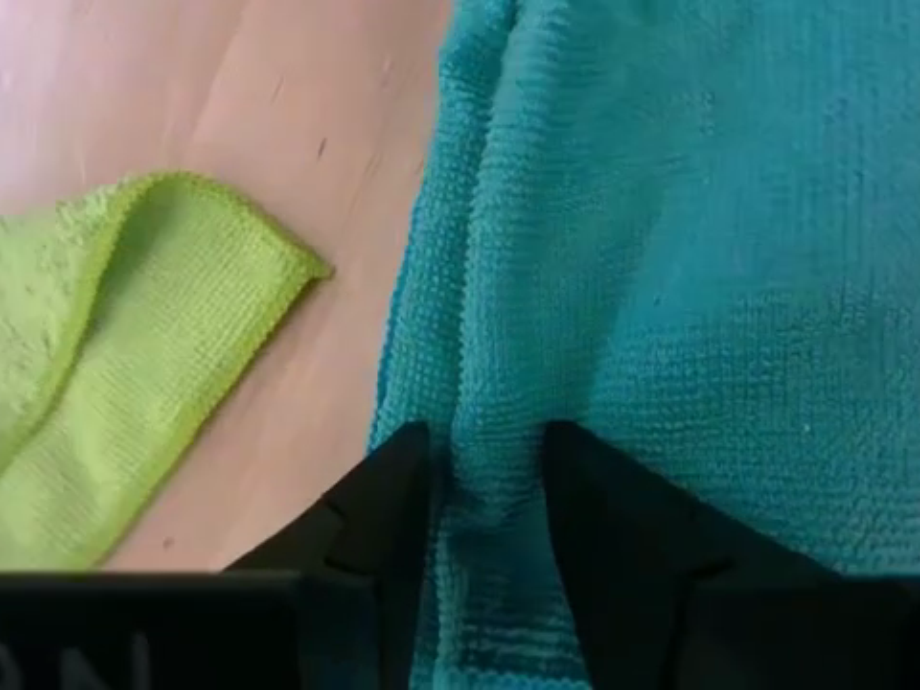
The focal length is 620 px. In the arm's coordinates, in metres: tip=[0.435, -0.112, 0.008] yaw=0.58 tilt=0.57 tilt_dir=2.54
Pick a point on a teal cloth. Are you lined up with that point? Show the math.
Teal cloth: at (689, 259)
Going straight down, the gripper lands at: (486, 459)
Offset right in the picture: about 0.035 m
Offset up in the picture: about 0.032 m
Picture right, in the arm's axes = (cos(yaw), sin(yaw)) = (cos(0.58), sin(0.58)) = (0.836, 0.548)
Picture up, in the arm's axes = (-sin(yaw), cos(yaw)) = (-0.548, 0.836)
Move = offset right * picture right + offset up * picture up = 0.035 * (0.836, 0.548) + 0.032 * (-0.548, 0.836) = (0.012, 0.046) m
Target = tip + move = (0.435, -0.112) + (0.012, 0.046) = (0.447, -0.066) m
Length of the move = sqrt(0.012^2 + 0.046^2) = 0.048 m
Lined up (within 0.02 m)? 0.048 >= 0.02, so no
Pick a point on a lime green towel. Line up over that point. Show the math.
Lime green towel: at (33, 345)
Going straight down, the gripper lands at: (486, 459)
Offset right in the picture: about -0.108 m
Offset up in the picture: about 0.027 m
Picture right, in the arm's axes = (cos(yaw), sin(yaw)) = (cos(0.58), sin(0.58)) = (0.836, 0.548)
Picture up, in the arm's axes = (-sin(yaw), cos(yaw)) = (-0.548, 0.836)
Move = offset right * picture right + offset up * picture up = -0.108 * (0.836, 0.548) + 0.027 * (-0.548, 0.836) = (-0.105, -0.037) m
Target = tip + move = (0.435, -0.112) + (-0.105, -0.037) = (0.330, -0.149) m
Length of the move = sqrt((-0.105)^2 + (-0.037)^2) = 0.111 m
Lined up before the move (within 0.02 m)? 0.111 >= 0.02, so no
